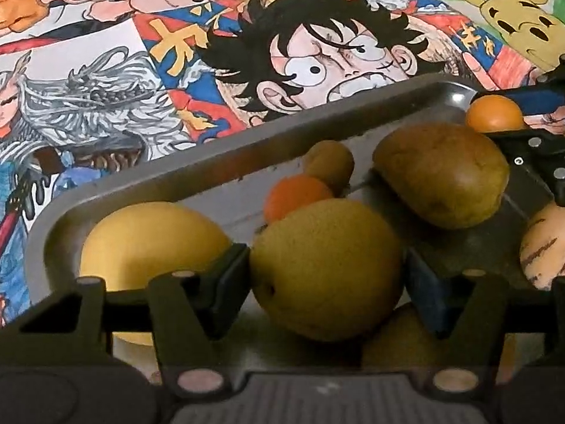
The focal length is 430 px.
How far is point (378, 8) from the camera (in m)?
0.373
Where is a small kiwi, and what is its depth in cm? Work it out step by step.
Pixel: (329, 159)
Opposite edges: (310, 148), (350, 178)
Span in the image = sqrt((350 - 310)^2 + (178 - 148)^2) = 50 px
Real span: about 2.5 cm
Depth = focal length * real span / span in the image = 430 * 2.5 / 50 = 21.5 cm
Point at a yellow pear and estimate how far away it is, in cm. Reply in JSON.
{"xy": [327, 268], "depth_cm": 12.7}
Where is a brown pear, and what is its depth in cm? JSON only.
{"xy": [442, 174], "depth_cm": 19.6}
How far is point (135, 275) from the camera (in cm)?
13.1
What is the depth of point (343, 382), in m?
0.059
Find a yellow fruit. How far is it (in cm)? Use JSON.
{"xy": [149, 253], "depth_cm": 13.7}
